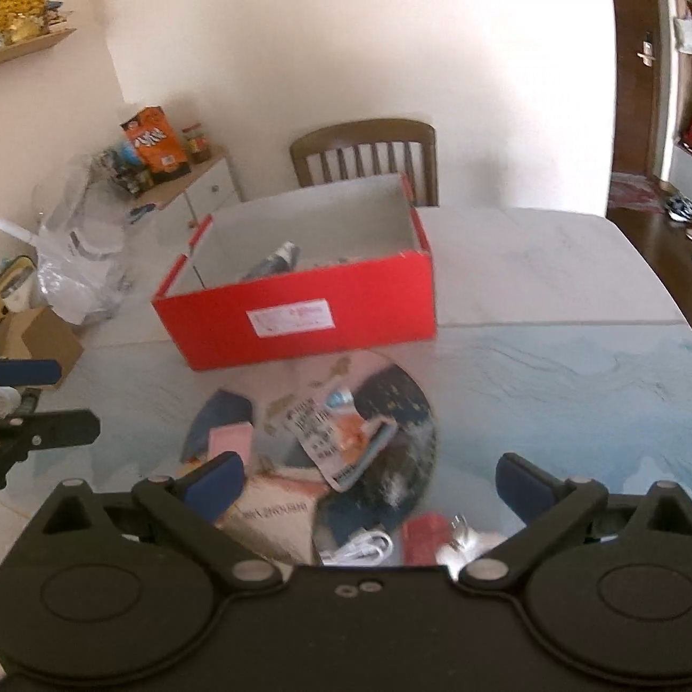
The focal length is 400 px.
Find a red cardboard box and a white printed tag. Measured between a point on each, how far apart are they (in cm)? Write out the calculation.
Red cardboard box: pixel (360, 287), depth ≈ 35.2 cm
White printed tag: pixel (310, 315), depth ≈ 37.6 cm
Offset across the image ≈ 5.4 cm
Depth offset = 37.6 − 35.2 = 2.4 cm
Straight-line distance = √(offset across the image² + depth offset²) = √(5.4² + 2.4²) = 5.9 cm
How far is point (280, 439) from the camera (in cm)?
35.3
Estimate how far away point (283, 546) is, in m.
0.243
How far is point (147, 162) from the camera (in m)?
0.999
